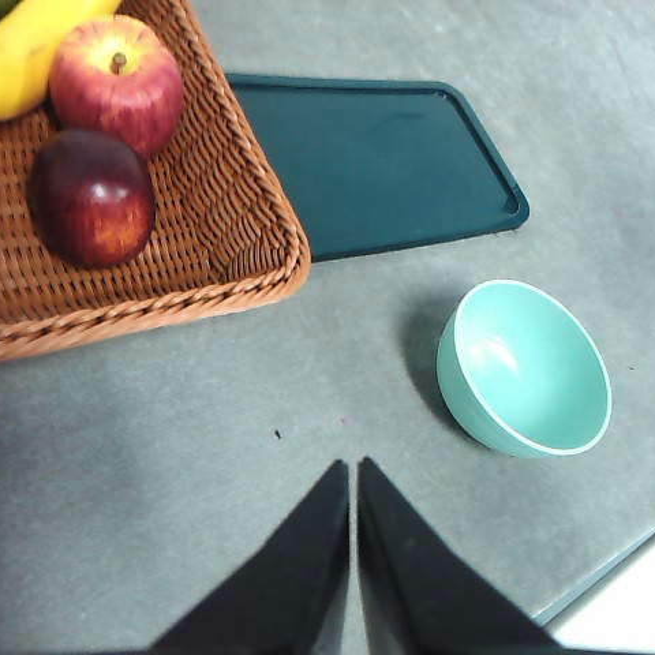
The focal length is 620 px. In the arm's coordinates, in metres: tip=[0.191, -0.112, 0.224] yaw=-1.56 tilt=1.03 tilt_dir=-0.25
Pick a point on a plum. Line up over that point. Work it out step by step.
Plum: at (93, 197)
Where the gripper would land: (177, 642)
Gap right in the image ≈ -0.080 m
Gap up in the image ≈ 0.172 m
Image right, in the arm's axes = (cos(yaw), sin(yaw)) = (cos(-1.56), sin(-1.56)) = (0.011, -1.000)
Image up, in the arm's axes = (-sin(yaw), cos(yaw)) = (1.000, 0.011)
Move = gap right · image right + gap up · image up = -0.080 · (0.011, -1.000) + 0.172 · (1.000, 0.011) = (0.171, 0.082) m
Target = tip + move = (0.191, -0.112) + (0.171, 0.082) = (0.362, -0.030) m
Length of the move = √(0.171² + 0.082²) = 0.190 m
Lined up before the move (within 0.02 m)? 0.190 ≥ 0.02, so no
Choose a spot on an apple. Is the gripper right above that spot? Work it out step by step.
Apple: at (118, 82)
Where the gripper would land: (177, 642)
Gap right in the image ≈ -0.085 m
Gap up in the image ≈ 0.245 m
Image right, in the arm's axes = (cos(yaw), sin(yaw)) = (cos(-1.56), sin(-1.56)) = (0.011, -1.000)
Image up, in the arm's axes = (-sin(yaw), cos(yaw)) = (1.000, 0.011)
Move = gap right · image right + gap up · image up = -0.085 · (0.011, -1.000) + 0.245 · (1.000, 0.011) = (0.244, 0.088) m
Target = tip + move = (0.191, -0.112) + (0.244, 0.088) = (0.435, -0.024) m
Length of the move = √(0.244² + 0.088²) = 0.259 m
Lined up (within 0.02 m)? 0.259 ≥ 0.02, so no
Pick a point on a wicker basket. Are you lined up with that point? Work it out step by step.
Wicker basket: at (229, 259)
Where the gripper would land: (177, 642)
Gap right in the image ≈ -0.007 m (as if seen from straight overhead; perspective puts the point's pixel right of the landing spot)
Gap up in the image ≈ 0.197 m
Image right, in the arm's axes = (cos(yaw), sin(yaw)) = (cos(-1.56), sin(-1.56)) = (0.011, -1.000)
Image up, in the arm's axes = (-sin(yaw), cos(yaw)) = (1.000, 0.011)
Move = gap right · image right + gap up · image up = -0.007 · (0.011, -1.000) + 0.197 · (1.000, 0.011) = (0.197, 0.009) m
Target = tip + move = (0.191, -0.112) + (0.197, 0.009) = (0.388, -0.103) m
Length of the move = √(0.197² + 0.009²) = 0.197 m
Lined up (within 0.02 m)? 0.197 ≥ 0.02, so no
